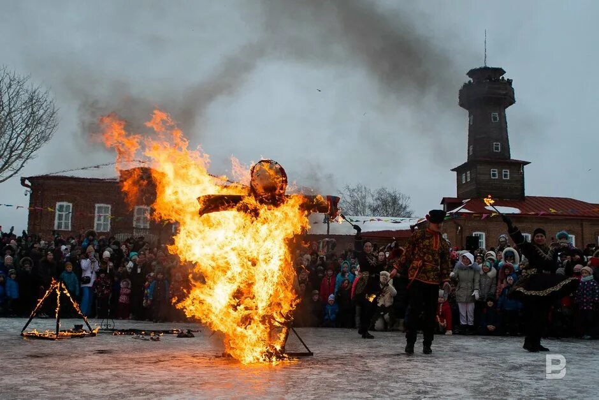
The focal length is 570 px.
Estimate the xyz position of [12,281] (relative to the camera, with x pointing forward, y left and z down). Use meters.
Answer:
(15.45, 7.81, 2.22)

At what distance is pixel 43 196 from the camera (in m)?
36.9

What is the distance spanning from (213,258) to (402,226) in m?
38.1

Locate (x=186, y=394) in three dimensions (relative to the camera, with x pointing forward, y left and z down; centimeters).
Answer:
(469, 93, 161)

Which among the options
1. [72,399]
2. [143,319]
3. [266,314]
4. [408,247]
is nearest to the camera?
[72,399]

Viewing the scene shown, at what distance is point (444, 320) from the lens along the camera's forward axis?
42.4 feet

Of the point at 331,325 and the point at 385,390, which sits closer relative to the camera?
the point at 385,390

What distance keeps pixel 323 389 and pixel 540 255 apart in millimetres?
5075

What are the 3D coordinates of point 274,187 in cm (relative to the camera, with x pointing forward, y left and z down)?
(711, 31, -16)

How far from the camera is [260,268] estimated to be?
6891 mm

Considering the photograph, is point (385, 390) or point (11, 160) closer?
point (385, 390)

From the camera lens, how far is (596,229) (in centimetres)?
4466

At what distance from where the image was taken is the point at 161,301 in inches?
579

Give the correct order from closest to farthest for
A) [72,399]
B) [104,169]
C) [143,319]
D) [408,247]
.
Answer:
[72,399] < [408,247] < [143,319] < [104,169]

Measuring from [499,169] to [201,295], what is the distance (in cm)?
4844

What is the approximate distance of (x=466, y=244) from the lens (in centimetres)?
1642

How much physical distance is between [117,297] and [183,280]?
3081 mm

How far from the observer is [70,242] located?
2025 centimetres

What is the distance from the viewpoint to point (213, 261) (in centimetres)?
710

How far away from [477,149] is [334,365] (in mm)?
49424

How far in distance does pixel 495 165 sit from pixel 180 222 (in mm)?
47787

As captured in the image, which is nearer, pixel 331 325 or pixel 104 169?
pixel 331 325

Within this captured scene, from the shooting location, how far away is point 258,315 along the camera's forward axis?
679 cm
